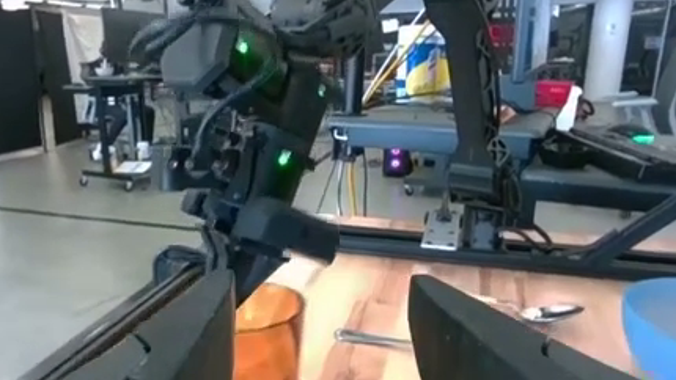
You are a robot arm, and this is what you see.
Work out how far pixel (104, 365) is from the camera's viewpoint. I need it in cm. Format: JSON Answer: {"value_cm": 6.2}
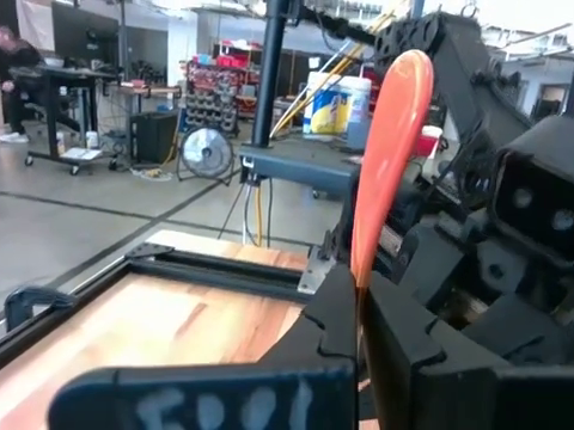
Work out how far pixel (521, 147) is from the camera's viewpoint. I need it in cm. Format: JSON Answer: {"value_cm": 14.4}
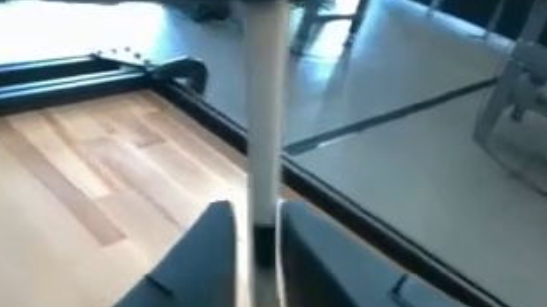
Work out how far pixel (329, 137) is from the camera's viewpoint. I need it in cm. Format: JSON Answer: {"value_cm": 262.9}
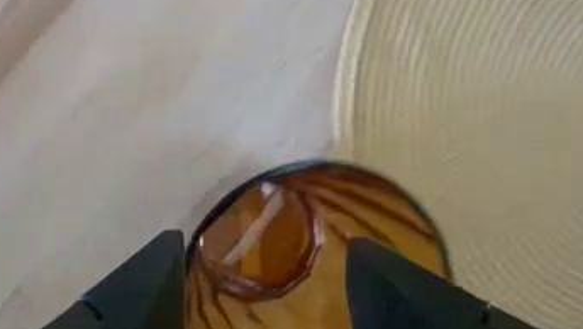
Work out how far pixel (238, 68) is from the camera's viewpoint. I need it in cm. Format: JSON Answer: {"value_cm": 27.0}
